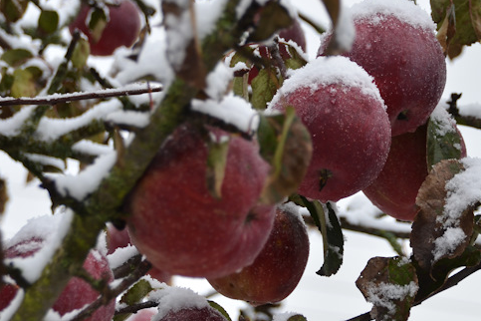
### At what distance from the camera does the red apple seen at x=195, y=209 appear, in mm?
Roughly 441 mm

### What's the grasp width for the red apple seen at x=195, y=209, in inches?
Roughly 2.6 in

